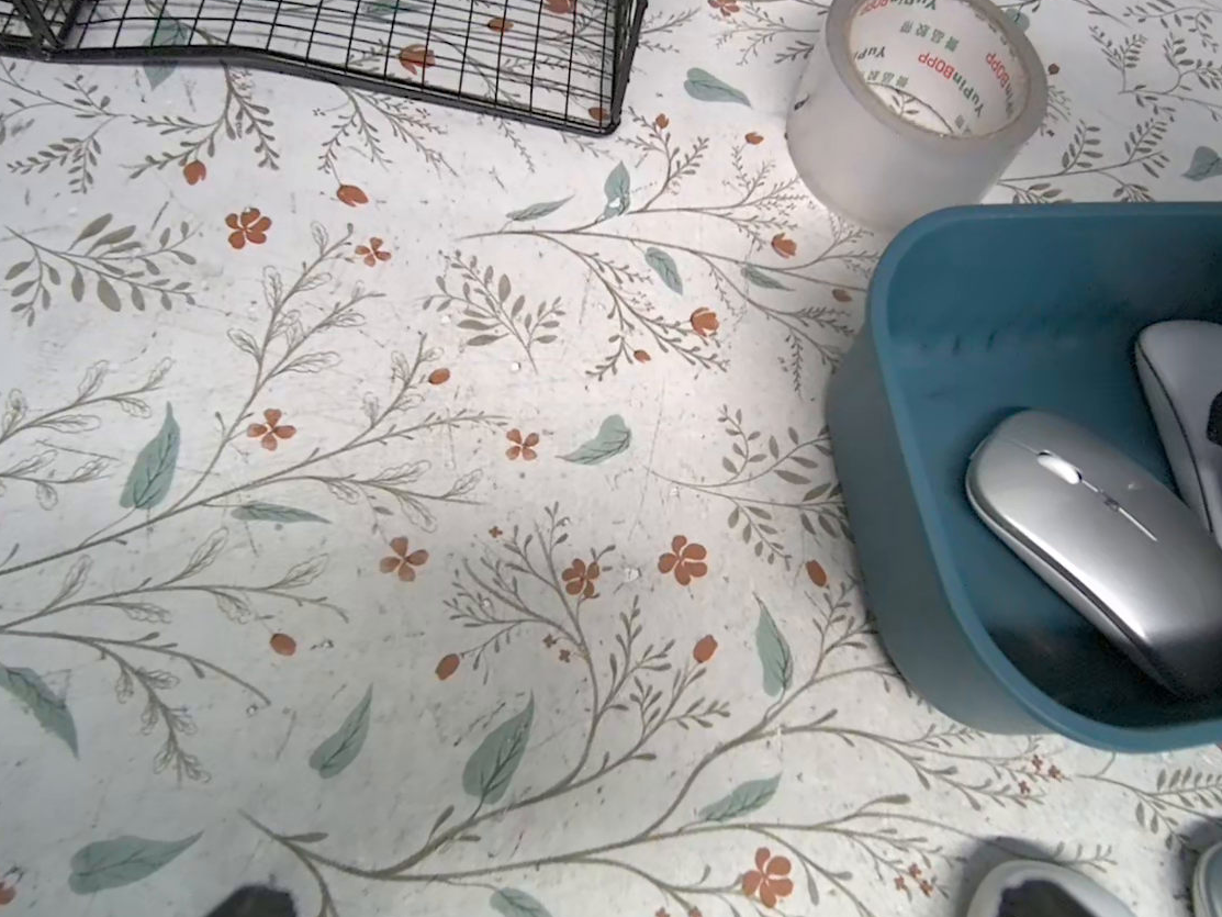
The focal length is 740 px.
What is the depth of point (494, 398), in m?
0.27
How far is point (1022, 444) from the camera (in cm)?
26.8
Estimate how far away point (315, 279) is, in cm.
27.0
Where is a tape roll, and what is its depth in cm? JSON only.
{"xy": [904, 78], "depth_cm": 34.6}
